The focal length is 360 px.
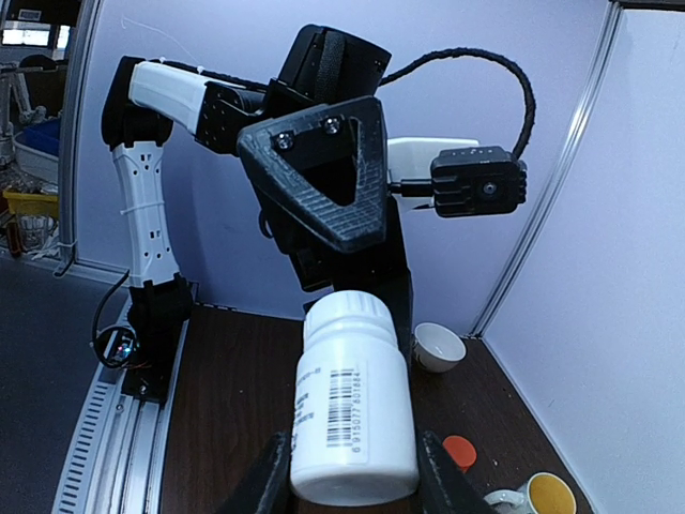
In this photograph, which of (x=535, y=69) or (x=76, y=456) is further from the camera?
(x=535, y=69)

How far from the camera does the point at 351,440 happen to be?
0.072 metres

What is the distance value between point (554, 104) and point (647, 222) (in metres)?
0.330

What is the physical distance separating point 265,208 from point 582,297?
0.732 meters

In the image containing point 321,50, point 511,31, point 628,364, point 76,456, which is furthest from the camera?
point 511,31

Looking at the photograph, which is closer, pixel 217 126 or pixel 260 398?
pixel 217 126

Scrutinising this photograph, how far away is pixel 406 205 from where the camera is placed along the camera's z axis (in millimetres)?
218

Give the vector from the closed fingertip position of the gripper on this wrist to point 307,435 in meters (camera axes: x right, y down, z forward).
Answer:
(-0.011, -0.013, -0.016)

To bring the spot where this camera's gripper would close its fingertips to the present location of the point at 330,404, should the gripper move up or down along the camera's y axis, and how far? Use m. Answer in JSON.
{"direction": "up", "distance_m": 0.020}

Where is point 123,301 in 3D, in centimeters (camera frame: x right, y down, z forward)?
(-42.1, 8.8, 59.1)

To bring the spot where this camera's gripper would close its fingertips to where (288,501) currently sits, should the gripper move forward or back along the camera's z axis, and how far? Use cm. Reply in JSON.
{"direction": "back", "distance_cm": 1.9}

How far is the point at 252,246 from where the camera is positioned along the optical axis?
70.2 centimetres

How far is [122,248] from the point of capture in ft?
2.097

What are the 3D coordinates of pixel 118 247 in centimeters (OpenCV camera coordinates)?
(-46.5, -1.3, 63.7)

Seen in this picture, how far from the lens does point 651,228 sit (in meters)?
0.522

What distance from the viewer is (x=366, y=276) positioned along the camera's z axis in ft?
0.696

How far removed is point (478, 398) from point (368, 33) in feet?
2.398

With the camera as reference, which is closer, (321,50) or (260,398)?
(321,50)

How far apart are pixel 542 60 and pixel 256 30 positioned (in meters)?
0.577

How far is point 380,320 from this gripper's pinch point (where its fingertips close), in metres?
0.038

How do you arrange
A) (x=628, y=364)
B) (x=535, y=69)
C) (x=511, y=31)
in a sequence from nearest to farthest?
1. (x=628, y=364)
2. (x=511, y=31)
3. (x=535, y=69)

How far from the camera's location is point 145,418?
411 millimetres

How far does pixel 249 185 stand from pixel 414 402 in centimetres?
49.9

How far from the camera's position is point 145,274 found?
0.425 meters

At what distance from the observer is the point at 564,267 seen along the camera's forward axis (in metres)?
0.721

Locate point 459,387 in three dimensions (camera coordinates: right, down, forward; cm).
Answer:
(23.3, 27.6, 69.9)

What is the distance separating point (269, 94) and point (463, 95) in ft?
1.698
